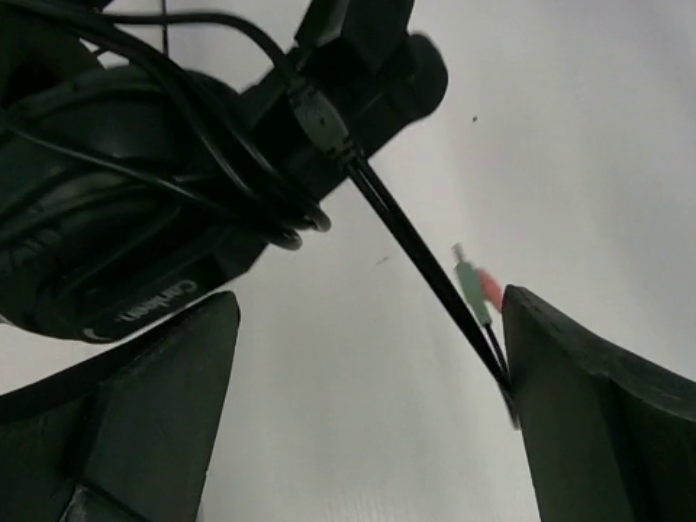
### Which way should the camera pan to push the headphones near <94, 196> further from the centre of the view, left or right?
right

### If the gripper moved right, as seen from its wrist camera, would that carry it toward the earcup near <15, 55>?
no

